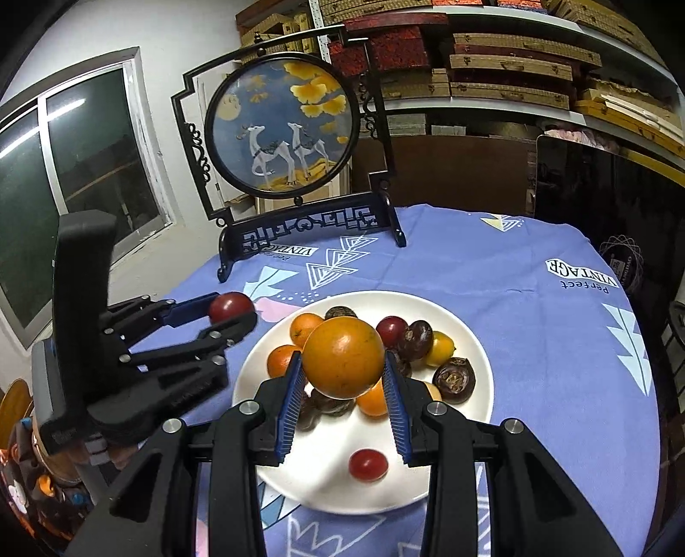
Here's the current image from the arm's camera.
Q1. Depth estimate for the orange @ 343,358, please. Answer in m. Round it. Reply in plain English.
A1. The camera sees the orange @ 343,358 at a depth of 0.10 meters.

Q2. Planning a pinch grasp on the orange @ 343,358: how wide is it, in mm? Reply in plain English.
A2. In reality, the orange @ 343,358 is 35 millimeters wide.

